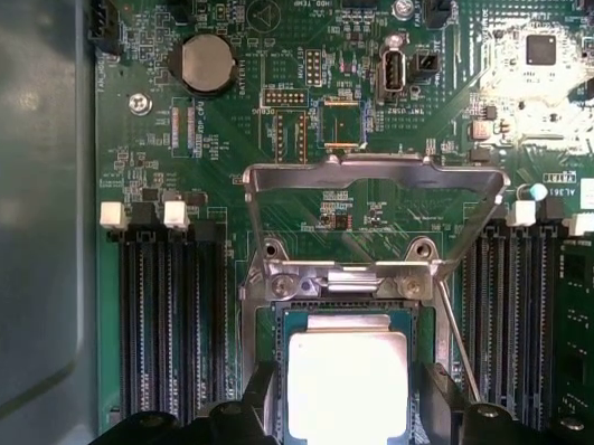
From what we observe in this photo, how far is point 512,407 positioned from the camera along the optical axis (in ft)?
0.517

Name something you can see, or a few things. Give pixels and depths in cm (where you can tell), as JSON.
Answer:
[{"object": "board", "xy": [228, 149], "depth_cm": 16.3}, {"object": "cpu", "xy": [347, 387], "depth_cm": 15.3}, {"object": "load plate", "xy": [373, 172]}, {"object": "socket", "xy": [281, 350], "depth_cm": 15.6}]

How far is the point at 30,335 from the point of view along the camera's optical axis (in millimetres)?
128

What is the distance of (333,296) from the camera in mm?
156

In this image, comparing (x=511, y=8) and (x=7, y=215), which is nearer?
(x=7, y=215)

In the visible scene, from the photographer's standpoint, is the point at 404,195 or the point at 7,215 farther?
the point at 404,195

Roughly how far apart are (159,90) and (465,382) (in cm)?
15.6

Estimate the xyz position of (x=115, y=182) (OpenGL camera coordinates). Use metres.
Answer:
(-0.066, 0.014, -0.163)

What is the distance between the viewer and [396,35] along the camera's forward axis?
0.494 feet

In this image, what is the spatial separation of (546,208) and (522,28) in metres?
0.070

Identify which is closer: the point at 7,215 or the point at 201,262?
the point at 7,215

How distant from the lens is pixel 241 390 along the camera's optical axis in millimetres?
158

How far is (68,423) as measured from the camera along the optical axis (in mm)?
148

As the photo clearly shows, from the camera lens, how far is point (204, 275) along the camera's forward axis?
0.524ft

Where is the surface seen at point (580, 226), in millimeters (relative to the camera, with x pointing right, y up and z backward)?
(94, -1, -140)

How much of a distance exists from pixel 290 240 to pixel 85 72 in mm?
94

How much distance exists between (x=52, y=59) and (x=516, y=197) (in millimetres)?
165

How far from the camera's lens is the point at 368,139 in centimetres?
16.2
